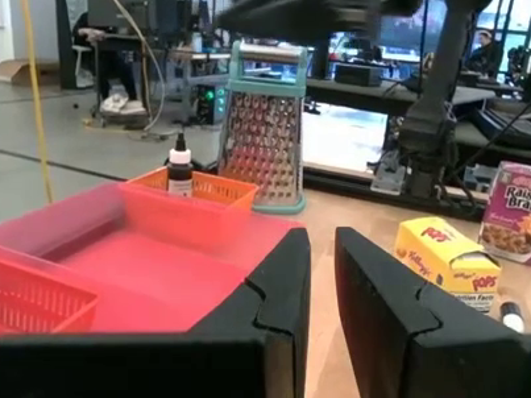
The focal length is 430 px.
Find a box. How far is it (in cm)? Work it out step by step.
Location: (440, 255)
Opposite edges: (400, 226), (495, 290)
Span in pixels = sqrt((495 - 400)**2 + (290 - 226)**2) = 115 px
Physical span ~ 8.0 cm
Distance from the camera = focal length * physical span / span in pixels = 430 * 8.0 / 115 = 29.9 cm
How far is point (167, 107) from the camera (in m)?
4.538
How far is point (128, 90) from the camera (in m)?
4.491
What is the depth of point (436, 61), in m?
0.671
